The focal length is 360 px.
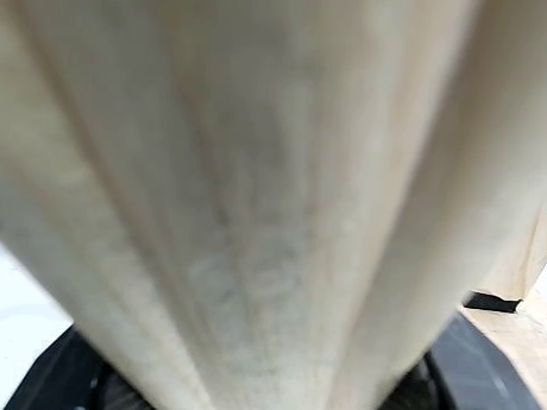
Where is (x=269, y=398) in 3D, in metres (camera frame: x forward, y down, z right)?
(0.061, 0.034, -0.001)

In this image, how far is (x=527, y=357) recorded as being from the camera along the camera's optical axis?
0.176 m

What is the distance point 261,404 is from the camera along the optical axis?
6.2 centimetres

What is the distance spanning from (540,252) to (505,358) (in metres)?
0.153

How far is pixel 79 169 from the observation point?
4.0cm

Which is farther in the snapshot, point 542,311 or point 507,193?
point 542,311

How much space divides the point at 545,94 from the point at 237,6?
0.104 ft

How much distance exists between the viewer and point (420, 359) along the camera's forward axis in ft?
0.193

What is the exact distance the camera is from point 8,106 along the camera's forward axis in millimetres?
37

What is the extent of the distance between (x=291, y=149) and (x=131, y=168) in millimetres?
17

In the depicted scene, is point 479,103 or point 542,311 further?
point 542,311

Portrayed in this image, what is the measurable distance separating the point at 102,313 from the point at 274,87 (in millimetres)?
40

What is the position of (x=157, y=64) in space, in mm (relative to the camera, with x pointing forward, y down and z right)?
(35, -13, -11)

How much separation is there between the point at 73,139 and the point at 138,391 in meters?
0.046

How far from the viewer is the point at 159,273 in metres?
0.047

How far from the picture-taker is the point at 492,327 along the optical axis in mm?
189

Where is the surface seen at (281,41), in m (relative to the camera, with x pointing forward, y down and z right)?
(0.034, -0.015, 0.001)

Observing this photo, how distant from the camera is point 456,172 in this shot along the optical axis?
0.042m

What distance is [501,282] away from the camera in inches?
7.41

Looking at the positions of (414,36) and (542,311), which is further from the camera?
(542,311)
